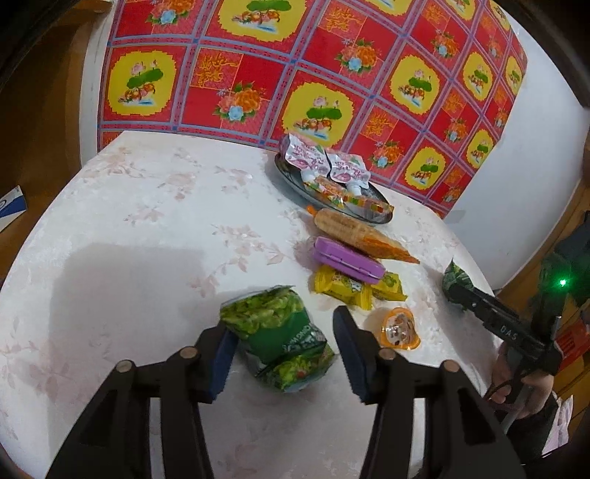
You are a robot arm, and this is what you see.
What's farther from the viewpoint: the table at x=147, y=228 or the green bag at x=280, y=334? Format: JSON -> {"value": "table"}
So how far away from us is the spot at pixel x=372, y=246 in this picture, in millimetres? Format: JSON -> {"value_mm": 151}
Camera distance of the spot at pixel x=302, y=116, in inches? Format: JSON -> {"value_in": 12}
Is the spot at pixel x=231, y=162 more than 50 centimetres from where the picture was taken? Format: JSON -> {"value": false}
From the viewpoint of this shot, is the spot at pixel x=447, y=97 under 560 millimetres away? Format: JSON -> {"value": true}
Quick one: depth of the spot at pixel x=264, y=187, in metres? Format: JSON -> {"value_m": 0.24}
